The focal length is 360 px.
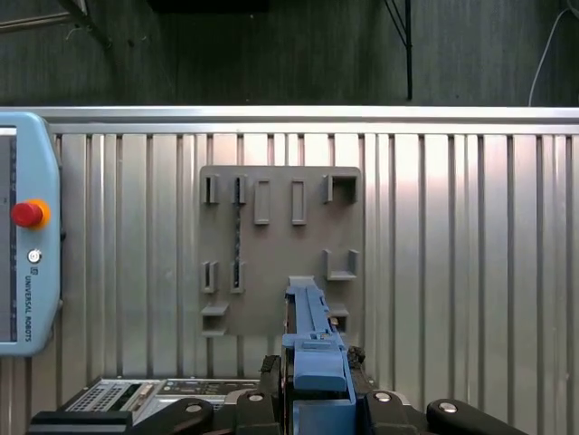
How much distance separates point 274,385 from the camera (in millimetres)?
126

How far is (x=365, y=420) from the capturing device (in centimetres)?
10.8

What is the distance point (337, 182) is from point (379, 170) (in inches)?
2.41

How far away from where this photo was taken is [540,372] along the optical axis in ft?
1.550

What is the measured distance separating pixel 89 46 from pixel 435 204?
1365 millimetres

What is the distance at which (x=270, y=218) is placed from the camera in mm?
455

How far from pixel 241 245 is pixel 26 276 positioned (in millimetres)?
257

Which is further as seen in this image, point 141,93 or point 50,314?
point 141,93

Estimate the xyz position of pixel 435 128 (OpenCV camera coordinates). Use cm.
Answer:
(19.4, -12.4, 46.9)

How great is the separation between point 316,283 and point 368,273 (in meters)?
0.072

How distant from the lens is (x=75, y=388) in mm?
460

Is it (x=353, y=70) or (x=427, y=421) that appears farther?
(x=353, y=70)

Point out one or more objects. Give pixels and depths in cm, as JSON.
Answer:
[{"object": "plate", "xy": [281, 255], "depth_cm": 45.8}, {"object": "teach pendant", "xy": [27, 273], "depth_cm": 42.4}, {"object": "disk", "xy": [308, 313], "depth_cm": 20.6}]

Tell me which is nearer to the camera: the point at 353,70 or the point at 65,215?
the point at 65,215

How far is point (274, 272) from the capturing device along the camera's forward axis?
0.458 meters

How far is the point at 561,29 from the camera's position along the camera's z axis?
1.305 meters

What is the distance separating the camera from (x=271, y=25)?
50.52 inches

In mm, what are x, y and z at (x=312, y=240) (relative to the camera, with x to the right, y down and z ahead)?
(31, 23, 458)
